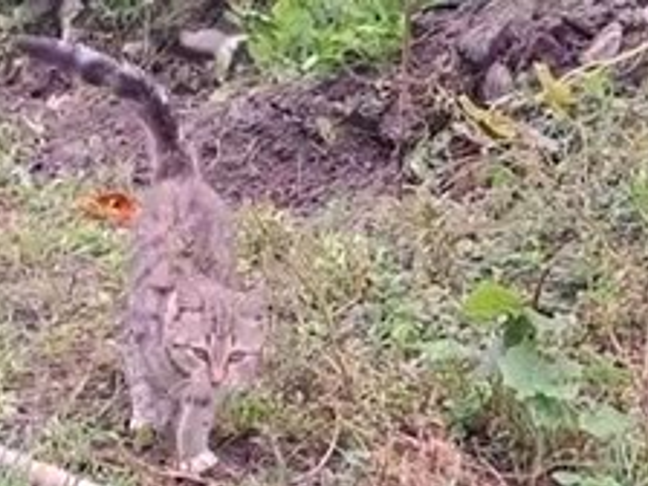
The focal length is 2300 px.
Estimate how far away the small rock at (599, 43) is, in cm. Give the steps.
Edge pixels: (582, 63), (622, 27)
Actual span: about 13.0 cm
Span in the image = sqrt((622 - 582)^2 + (63 - 27)^2) = 54 px
Distance = focal length * actual span / span in the image = 2300 * 13.0 / 54 = 553.7 cm
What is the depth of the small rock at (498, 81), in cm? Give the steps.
Edge pixels: (496, 61), (496, 101)
Actual span: about 9.8 cm
Span in the image = 101 - 61 = 40 px
Distance = focal length * actual span / span in the image = 2300 * 9.8 / 40 = 563.5 cm
